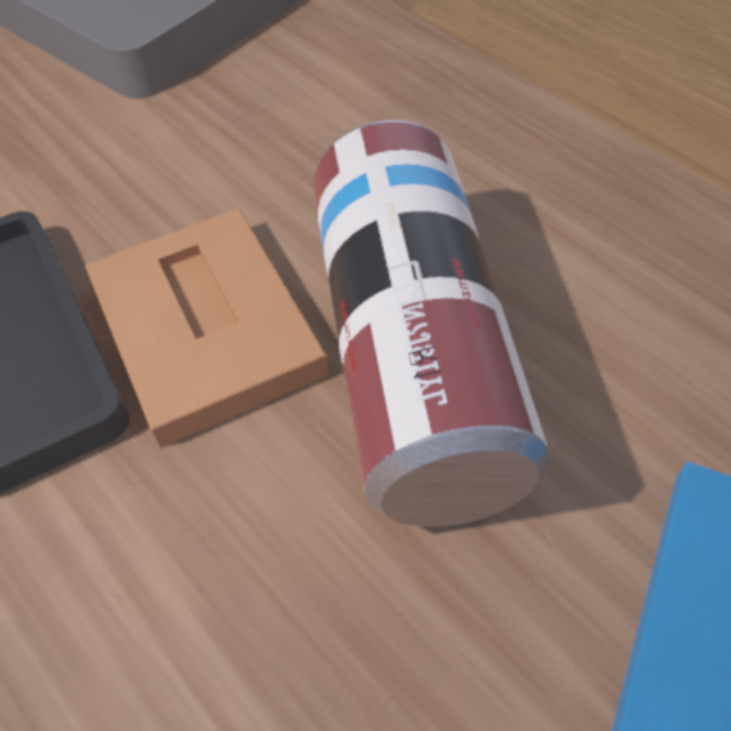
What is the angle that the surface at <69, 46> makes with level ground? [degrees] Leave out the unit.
90
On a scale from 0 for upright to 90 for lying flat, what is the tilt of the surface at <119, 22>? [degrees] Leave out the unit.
90
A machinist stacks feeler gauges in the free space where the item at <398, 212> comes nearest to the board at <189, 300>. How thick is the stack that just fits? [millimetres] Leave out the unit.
8
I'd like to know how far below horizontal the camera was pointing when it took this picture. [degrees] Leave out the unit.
55
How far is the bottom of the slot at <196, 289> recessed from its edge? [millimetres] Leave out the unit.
5
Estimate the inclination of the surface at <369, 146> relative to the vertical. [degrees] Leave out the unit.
76
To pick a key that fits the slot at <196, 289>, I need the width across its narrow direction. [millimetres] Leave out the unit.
16
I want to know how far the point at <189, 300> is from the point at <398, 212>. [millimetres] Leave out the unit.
90
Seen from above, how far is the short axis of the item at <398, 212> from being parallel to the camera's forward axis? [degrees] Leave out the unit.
81
